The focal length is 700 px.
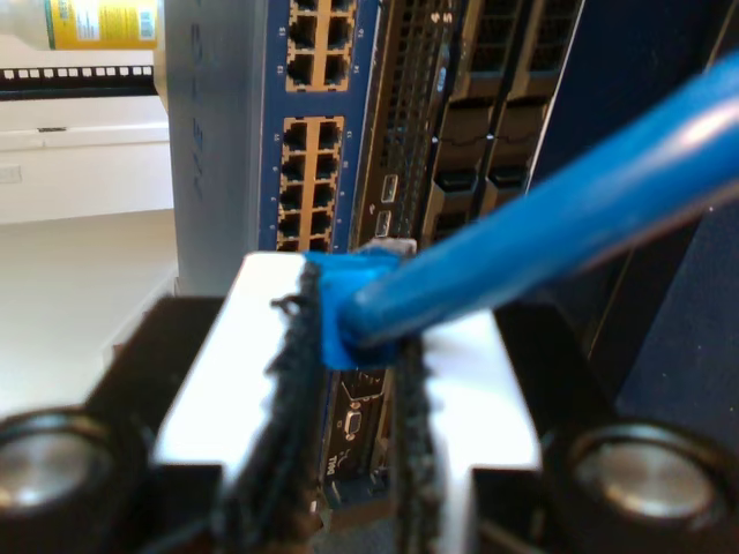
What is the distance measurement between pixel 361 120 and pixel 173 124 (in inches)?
8.11

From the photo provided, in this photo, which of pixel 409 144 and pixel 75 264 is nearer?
pixel 409 144

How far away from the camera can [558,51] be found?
0.290 metres

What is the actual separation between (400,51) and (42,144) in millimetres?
3183

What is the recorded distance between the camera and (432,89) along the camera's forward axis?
28.5 cm

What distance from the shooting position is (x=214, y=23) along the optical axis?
320 millimetres

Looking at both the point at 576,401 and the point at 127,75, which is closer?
the point at 576,401

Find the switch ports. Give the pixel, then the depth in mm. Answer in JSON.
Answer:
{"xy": [311, 185], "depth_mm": 301}

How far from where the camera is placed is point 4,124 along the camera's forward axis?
2.961m

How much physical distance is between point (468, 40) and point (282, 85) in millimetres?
73

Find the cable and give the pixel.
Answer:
(553, 219)

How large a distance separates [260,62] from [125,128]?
3195 millimetres

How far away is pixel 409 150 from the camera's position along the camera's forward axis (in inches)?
11.99

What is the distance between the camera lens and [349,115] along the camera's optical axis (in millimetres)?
285

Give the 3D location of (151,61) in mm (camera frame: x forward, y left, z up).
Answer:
(942, 300, 283)

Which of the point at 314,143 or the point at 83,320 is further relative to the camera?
the point at 83,320

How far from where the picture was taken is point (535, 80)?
293 mm

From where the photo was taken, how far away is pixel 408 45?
0.886ft

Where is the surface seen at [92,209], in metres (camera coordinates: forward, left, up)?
(3.262, 1.313, 0.300)
